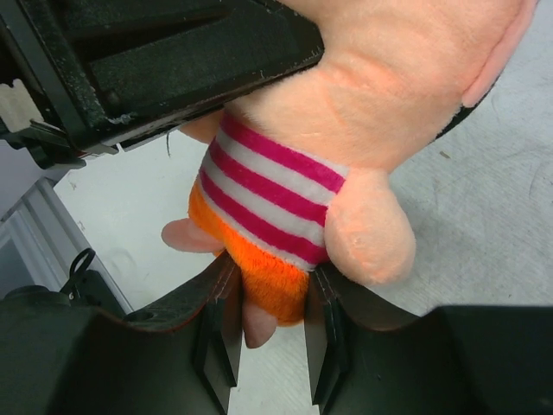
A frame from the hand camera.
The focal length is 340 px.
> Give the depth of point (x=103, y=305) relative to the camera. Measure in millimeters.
389mm from the camera.
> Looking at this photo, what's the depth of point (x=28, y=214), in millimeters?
Approximately 485mm.
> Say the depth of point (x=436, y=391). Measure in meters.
0.029m from the camera.
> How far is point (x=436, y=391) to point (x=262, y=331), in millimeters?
About 98mm.
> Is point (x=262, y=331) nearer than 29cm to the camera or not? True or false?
True
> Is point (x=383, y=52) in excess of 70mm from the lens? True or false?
True
